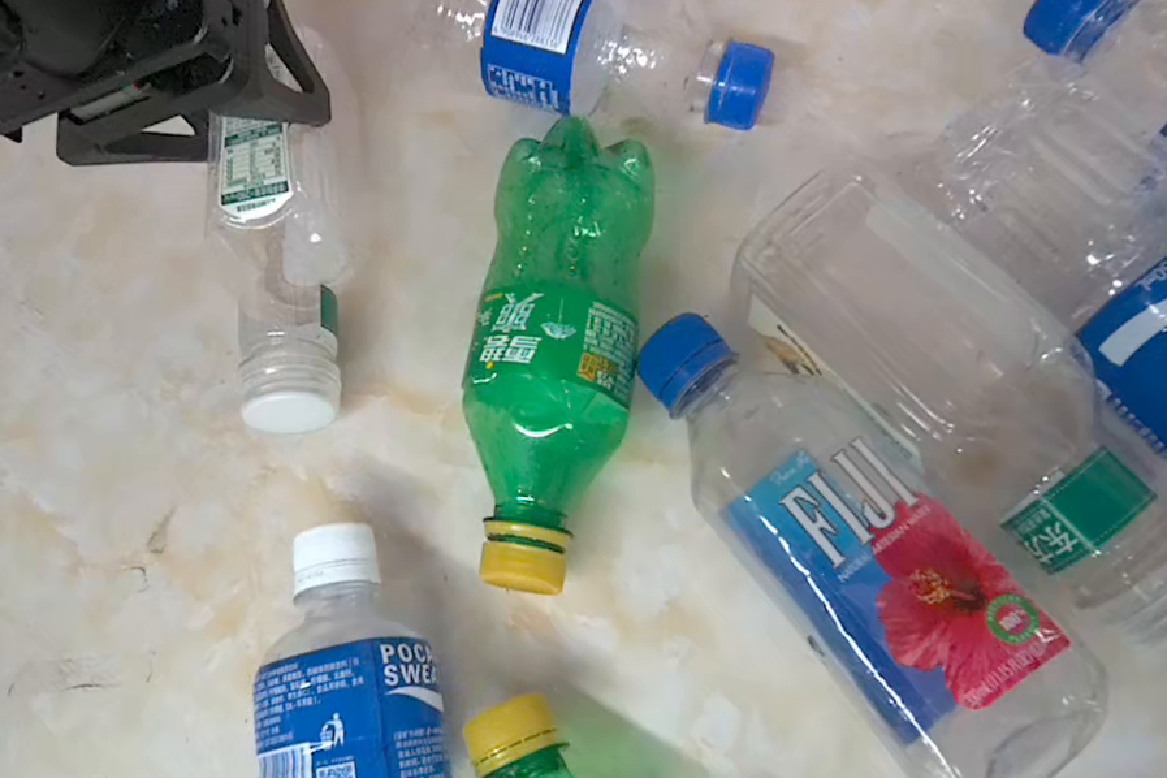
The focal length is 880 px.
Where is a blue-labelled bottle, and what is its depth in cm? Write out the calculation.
Position in the image: (975, 682)
Opposite edges: (787, 612), (924, 491)
Size in pixels = sqrt((924 - 787)^2 + (612 - 491)^2) = 183 px
Actual size ≈ 5.2 cm
Distance from the camera = focal length * actual size / size in pixels = 880 * 5.2 / 183 = 25.0 cm
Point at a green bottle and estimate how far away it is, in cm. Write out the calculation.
Position in the image: (557, 345)
Opposite edges: (523, 591), (580, 119)
Size in pixels = sqrt((580 - 523)^2 + (591 - 119)^2) = 475 px
Actual size ≈ 16.5 cm
Distance from the camera = focal length * actual size / size in pixels = 880 * 16.5 / 475 = 30.6 cm
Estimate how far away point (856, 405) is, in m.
0.28
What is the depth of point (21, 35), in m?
0.27
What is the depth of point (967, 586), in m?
0.25
